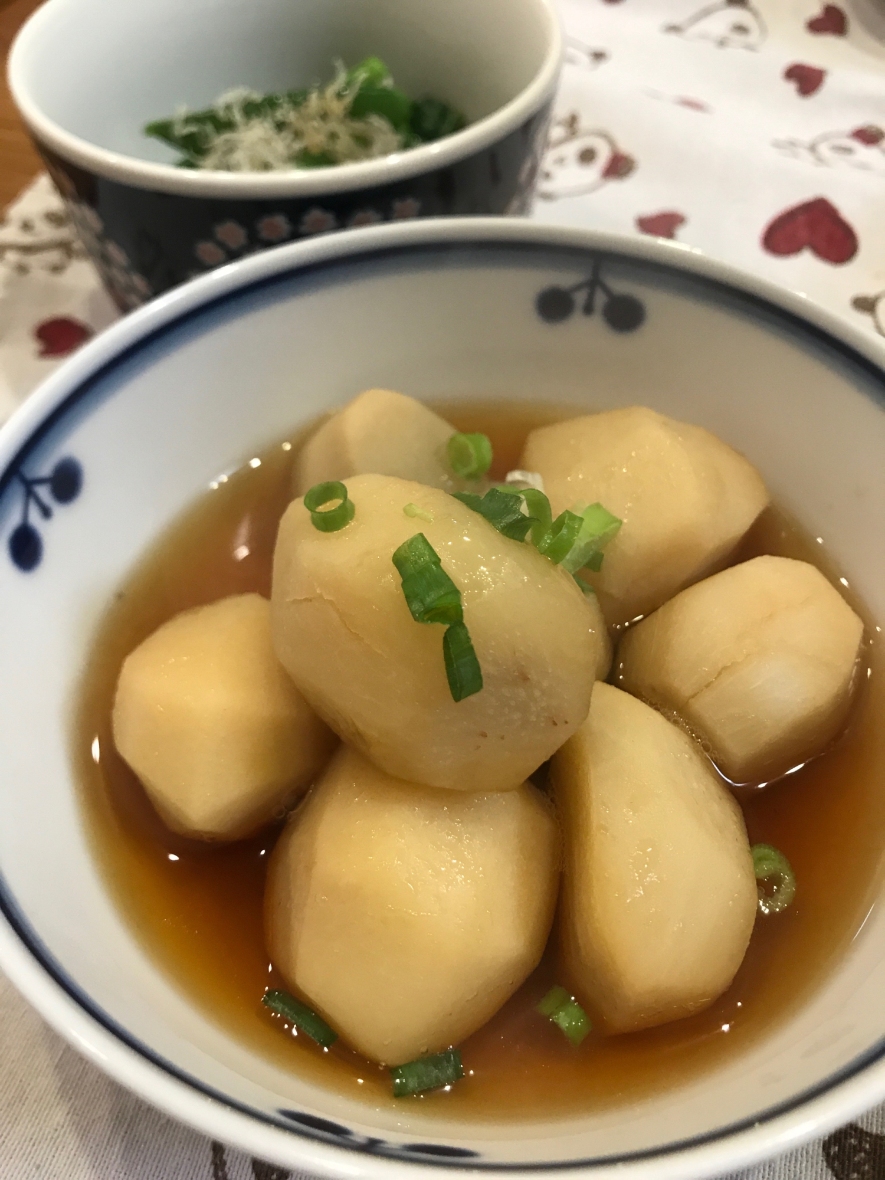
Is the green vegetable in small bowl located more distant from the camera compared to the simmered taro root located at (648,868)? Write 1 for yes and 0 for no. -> 1
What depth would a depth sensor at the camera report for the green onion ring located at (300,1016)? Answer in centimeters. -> 18.3
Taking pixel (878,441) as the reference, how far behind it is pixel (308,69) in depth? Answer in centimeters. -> 10.1
